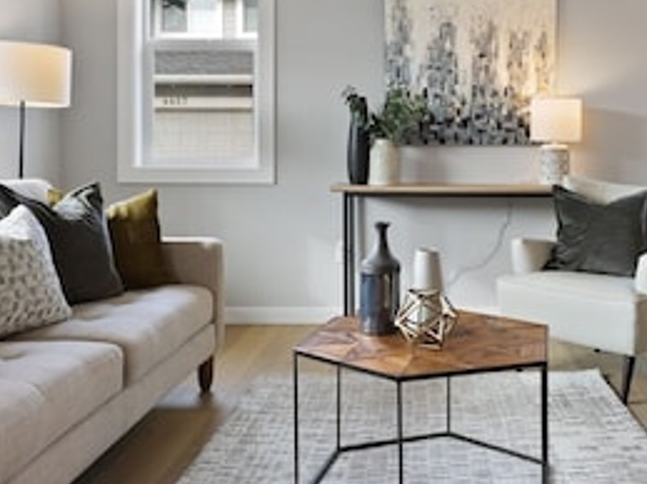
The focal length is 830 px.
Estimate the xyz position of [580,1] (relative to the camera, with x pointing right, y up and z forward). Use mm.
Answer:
(1388, 1299, 4216)

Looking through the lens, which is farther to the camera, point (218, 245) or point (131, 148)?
point (131, 148)

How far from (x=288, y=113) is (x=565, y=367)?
1.98m

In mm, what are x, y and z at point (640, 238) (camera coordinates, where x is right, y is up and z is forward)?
(1396, 16, 3498)

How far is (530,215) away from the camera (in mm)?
4373

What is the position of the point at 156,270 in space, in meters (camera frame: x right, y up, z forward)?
(-0.62, -0.10, 3.28)

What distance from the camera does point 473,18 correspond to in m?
4.25

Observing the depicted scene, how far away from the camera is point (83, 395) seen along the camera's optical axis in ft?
7.40

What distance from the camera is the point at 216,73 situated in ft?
15.1

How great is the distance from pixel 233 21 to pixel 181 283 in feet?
6.11

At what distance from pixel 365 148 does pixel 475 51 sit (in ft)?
2.61

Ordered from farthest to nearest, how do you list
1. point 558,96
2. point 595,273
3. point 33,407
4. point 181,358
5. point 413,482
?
point 558,96 → point 595,273 → point 181,358 → point 413,482 → point 33,407

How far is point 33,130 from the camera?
430 centimetres

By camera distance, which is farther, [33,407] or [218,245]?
[218,245]

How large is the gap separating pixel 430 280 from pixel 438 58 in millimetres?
2236

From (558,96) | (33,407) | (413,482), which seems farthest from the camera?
(558,96)

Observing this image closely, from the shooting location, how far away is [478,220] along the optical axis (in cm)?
442

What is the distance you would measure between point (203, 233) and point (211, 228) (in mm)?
52

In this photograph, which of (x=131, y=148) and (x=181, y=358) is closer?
(x=181, y=358)

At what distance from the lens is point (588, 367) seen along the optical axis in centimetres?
353

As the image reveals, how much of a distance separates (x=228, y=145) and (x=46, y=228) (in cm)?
179

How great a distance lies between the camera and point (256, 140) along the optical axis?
4.58 metres

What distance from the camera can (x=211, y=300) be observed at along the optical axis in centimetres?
331
